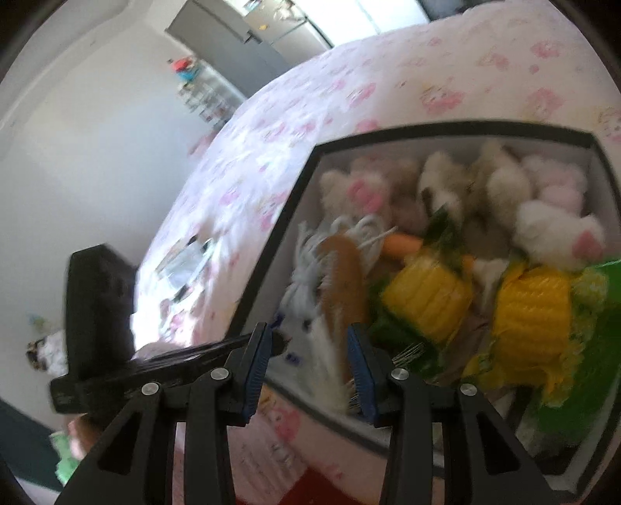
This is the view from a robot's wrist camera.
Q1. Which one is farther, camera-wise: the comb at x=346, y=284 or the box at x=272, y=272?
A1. the box

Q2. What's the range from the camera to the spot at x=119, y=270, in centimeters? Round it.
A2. 14 cm

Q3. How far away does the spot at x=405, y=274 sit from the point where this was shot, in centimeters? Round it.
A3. 14 cm

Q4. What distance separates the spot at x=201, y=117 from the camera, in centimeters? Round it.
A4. 202 cm

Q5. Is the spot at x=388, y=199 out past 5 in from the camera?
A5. yes

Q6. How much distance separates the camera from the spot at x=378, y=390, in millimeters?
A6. 76 mm

